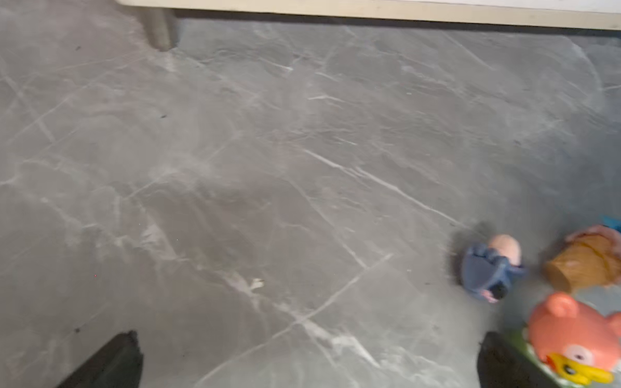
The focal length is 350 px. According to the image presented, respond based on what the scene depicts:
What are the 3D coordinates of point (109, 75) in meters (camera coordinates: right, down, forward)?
(-0.144, -0.080, 0.243)

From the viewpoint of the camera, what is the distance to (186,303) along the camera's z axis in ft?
0.696

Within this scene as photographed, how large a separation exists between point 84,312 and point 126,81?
5.65 inches

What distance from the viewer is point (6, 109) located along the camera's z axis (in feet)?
0.736

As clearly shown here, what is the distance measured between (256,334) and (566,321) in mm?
169

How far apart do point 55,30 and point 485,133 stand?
13.41 inches

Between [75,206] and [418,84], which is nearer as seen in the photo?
[75,206]

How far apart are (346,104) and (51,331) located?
8.98 inches

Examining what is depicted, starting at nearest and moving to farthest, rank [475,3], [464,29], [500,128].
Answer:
[475,3] < [500,128] < [464,29]

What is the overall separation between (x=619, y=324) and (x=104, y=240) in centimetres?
29.1

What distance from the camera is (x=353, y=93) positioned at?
0.274 m

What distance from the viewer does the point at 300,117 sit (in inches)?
10.21

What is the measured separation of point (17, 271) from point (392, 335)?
221 mm

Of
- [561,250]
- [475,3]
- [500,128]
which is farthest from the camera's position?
[500,128]

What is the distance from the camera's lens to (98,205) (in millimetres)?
218

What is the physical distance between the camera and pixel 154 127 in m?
0.238

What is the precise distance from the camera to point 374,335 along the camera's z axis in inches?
8.86

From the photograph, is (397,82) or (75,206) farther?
(397,82)

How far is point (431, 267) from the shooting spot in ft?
0.800

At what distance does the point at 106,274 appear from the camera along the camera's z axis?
0.685ft

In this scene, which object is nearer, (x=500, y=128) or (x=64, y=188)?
(x=64, y=188)

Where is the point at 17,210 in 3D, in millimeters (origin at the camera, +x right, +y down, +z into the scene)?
(-174, 8, 210)

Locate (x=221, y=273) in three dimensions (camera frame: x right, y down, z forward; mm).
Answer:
(-54, 44, 220)
